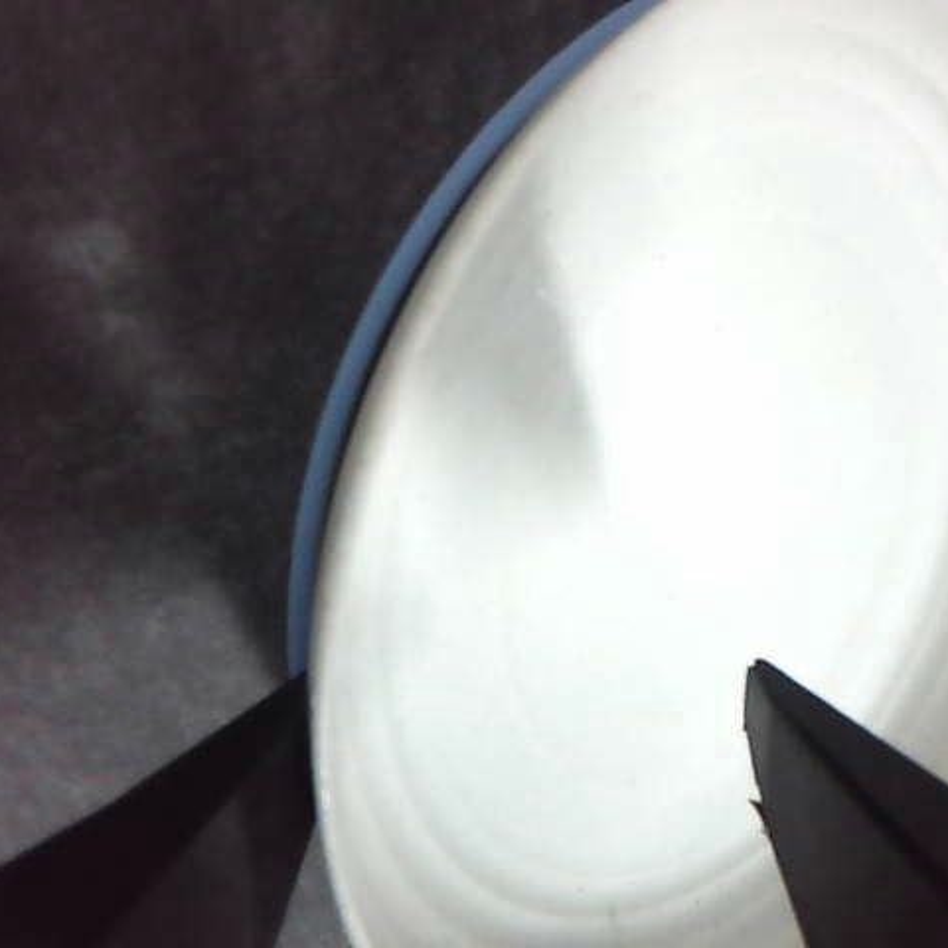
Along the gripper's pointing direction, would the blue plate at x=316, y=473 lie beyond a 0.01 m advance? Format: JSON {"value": true}
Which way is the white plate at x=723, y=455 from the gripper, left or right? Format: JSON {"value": "right"}
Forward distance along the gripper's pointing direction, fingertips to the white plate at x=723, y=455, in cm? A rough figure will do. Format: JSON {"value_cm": 5}
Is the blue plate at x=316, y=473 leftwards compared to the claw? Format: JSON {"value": true}
